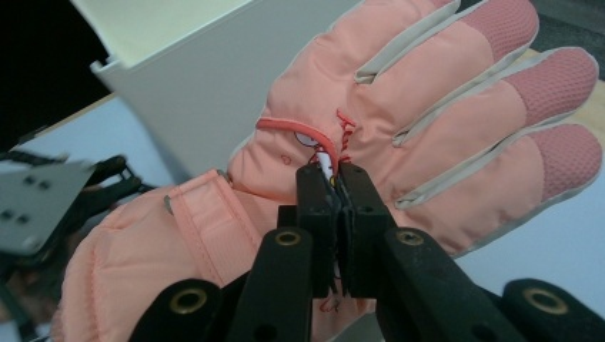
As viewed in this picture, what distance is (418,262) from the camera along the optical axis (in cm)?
6.3

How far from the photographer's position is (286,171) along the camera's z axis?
12.0cm

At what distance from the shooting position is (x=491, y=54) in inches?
4.65

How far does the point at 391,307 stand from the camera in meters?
0.071

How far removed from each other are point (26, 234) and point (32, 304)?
44 millimetres

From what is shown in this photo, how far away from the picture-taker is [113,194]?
24.8 cm

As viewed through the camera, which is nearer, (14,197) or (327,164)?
(327,164)

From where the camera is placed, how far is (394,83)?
11.8cm

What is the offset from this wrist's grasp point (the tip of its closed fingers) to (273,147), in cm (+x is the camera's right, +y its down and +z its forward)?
(-2.0, -1.5, 0.7)

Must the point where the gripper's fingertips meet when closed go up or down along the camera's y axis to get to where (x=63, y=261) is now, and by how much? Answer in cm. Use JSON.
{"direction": "down", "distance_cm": 5.6}

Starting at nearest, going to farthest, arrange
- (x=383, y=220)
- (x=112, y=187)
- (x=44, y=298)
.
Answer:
(x=383, y=220)
(x=44, y=298)
(x=112, y=187)

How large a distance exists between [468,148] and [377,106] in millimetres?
35

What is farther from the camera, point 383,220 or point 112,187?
point 112,187

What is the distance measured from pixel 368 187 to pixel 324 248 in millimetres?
23

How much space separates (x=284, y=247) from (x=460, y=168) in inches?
2.89

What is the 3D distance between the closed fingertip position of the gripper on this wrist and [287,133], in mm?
26

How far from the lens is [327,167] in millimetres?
106

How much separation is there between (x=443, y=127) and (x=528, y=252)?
0.572 ft

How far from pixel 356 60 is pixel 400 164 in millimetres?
47

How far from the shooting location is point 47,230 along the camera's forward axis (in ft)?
0.665

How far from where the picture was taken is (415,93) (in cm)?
11.6

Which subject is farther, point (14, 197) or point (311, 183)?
point (14, 197)

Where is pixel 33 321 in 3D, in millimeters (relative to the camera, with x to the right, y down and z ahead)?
(-168, 94, 193)

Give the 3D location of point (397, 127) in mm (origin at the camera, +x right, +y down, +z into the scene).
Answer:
(36, -16, 118)

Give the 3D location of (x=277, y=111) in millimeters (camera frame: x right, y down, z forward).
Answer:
(-10, -24, 125)

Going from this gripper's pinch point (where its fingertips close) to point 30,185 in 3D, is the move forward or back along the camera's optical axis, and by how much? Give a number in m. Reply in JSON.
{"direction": "forward", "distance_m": 0.095}

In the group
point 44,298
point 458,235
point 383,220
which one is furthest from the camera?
point 44,298
